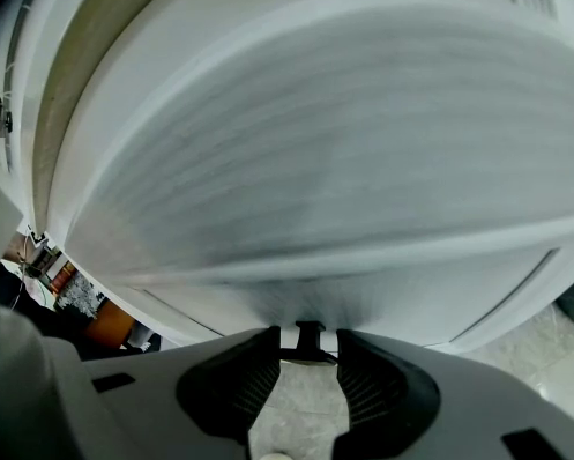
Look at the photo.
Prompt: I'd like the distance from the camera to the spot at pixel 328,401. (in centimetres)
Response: 36.8 centimetres

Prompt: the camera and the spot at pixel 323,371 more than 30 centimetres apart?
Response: yes

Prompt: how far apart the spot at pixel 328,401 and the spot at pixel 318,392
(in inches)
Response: 1.7 inches

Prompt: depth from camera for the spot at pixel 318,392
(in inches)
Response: 15.7 inches

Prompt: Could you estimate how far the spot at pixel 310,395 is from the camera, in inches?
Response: 15.7 inches

